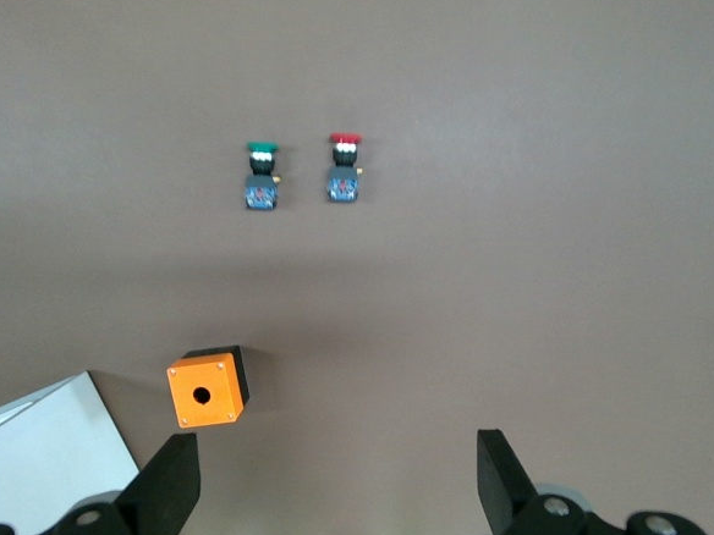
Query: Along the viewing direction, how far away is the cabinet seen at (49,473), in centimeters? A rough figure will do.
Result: about 52 cm
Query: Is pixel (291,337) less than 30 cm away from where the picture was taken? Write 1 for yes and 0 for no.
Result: 0
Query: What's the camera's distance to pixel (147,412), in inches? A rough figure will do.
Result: about 25 in
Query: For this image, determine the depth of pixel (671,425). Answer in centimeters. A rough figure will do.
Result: about 62 cm
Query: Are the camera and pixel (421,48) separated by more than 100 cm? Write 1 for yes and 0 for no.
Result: 0
